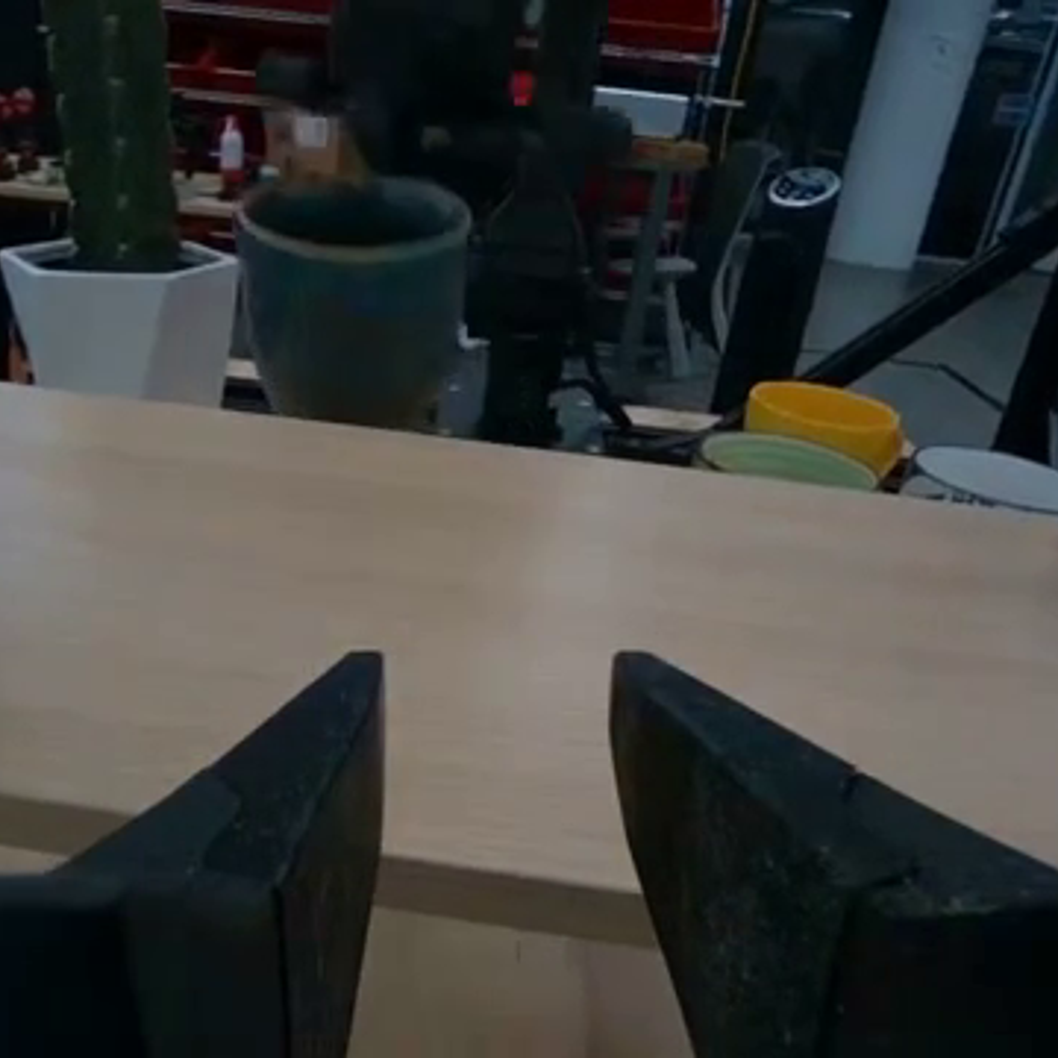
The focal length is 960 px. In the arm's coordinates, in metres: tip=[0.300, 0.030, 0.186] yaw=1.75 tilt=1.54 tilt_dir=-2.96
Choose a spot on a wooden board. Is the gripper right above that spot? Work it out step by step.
Wooden board: at (207, 545)
Going straight down, the gripper lands at: (469, 1014)
Error right in the image ≈ -0.063 m
Error up in the image ≈ 0.125 m
Image right, in the arm's axes = (cos(yaw), sin(yaw)) = (cos(1.75), sin(1.75)) = (-0.178, 0.984)
Image up, in the arm's axes = (-sin(yaw), cos(yaw)) = (-0.984, -0.178)
Move = error right × image right + error up × image up = -0.063 × (-0.178, 0.984) + 0.125 × (-0.984, -0.178) = (-0.112, -0.084) m
New position = tip + move = (0.300, 0.030) + (-0.112, -0.084) = (0.188, -0.054) m
Distance to move = √((-0.112)² + (-0.084)²) = 0.140 m
Lined up (within 0.02 m)? 0.140 ≥ 0.02, so no
